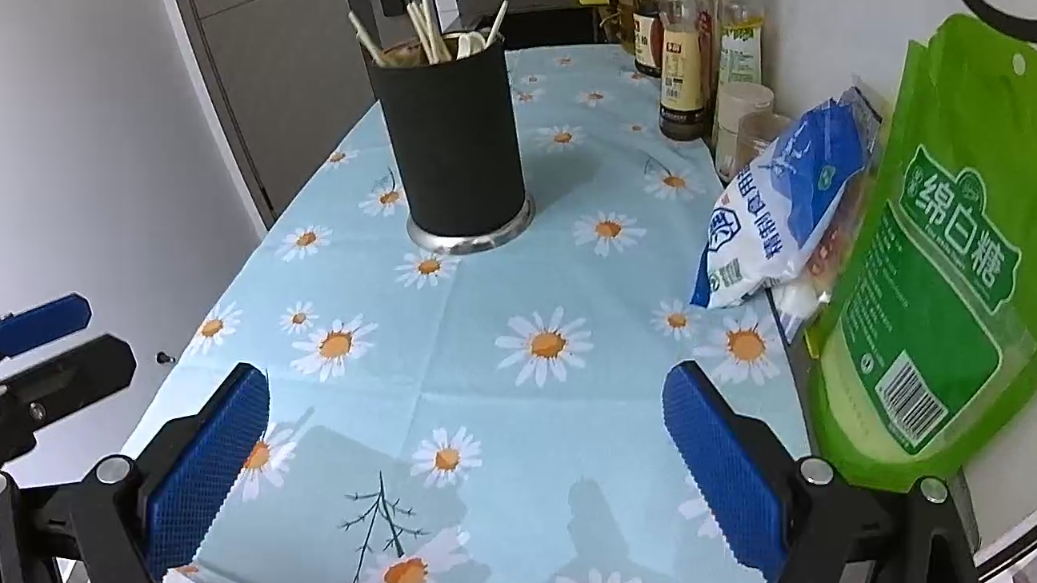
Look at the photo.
Q: To put the daisy-print cloth at x=466, y=477 at the dark utensil holder at x=448, y=115, which way in the frame must it move? Answer with up or down. Answer in JSON.
A: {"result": "up"}
Q: Which way, left or right, should the salt bag at x=768, y=224 be dragged across the image to reach the dark utensil holder at x=448, y=115? Answer in JSON.
A: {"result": "left"}
Q: Say whether the salt bag at x=768, y=224 appears up or down from the dark utensil holder at x=448, y=115 in the image. Answer in JSON.
A: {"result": "down"}
